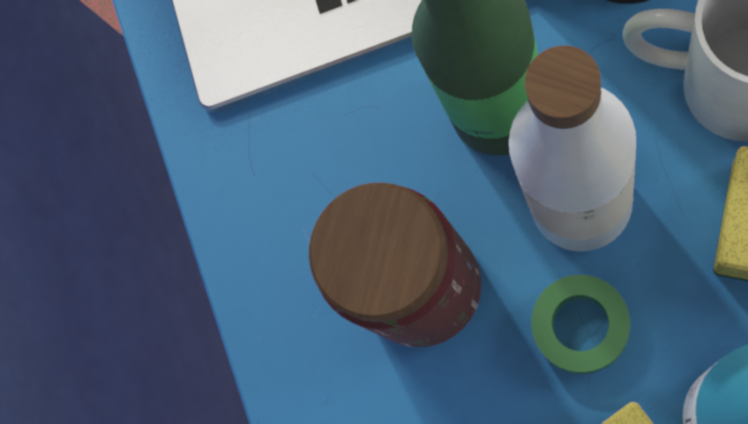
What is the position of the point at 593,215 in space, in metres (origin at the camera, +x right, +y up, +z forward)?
(0.110, -0.002, 0.561)

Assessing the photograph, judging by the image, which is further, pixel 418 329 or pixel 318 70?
pixel 318 70

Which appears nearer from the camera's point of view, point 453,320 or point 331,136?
point 453,320

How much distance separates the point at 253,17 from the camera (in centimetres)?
72.3

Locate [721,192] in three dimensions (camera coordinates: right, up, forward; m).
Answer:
(0.202, 0.012, 0.651)

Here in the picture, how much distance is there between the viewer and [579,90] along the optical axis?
1.454 feet

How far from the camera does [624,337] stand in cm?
62.7

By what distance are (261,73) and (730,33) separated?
289 mm

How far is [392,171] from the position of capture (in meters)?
0.69

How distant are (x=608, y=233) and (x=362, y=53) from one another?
194mm

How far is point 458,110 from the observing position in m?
0.60

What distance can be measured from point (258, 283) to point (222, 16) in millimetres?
176

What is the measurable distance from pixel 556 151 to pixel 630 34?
147 millimetres

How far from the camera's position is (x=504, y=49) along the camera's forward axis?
0.54 meters

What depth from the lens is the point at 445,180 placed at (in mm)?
687

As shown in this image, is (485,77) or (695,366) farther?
(695,366)

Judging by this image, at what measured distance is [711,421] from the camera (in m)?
0.49
